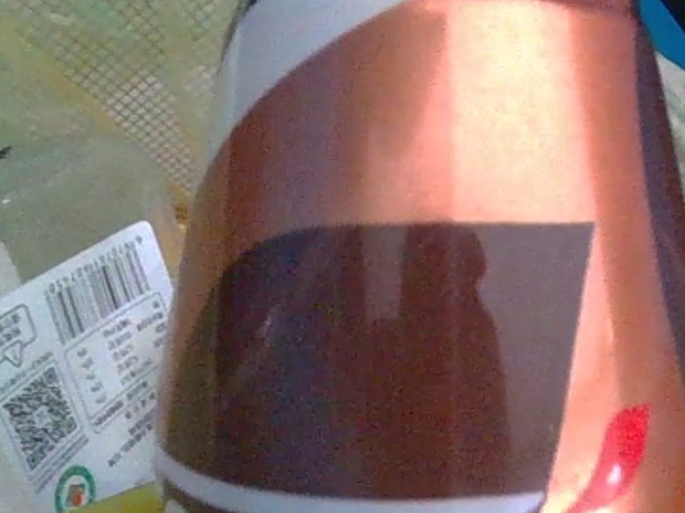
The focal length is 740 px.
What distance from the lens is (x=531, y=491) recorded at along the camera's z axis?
0.052 metres

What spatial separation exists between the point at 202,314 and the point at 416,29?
29 mm

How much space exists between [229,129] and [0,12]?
13.0 cm

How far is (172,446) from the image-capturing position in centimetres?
6.4

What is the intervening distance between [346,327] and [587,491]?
0.021 m

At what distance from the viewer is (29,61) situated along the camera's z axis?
0.605 feet

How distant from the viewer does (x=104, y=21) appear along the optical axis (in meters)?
0.183

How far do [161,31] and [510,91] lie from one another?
0.155m

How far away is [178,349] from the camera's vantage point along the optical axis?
65 mm

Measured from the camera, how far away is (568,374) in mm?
53

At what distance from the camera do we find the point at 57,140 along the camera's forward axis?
0.207 metres

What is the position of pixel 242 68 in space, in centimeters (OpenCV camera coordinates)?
(-0.8, -1.6, 6.3)

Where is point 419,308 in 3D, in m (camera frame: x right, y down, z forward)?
(0.006, 0.004, 0.053)

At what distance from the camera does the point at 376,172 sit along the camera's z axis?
5.5 cm

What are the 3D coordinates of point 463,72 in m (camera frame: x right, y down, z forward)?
(0.009, -0.014, 0.055)

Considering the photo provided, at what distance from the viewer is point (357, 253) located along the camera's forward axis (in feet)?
0.180
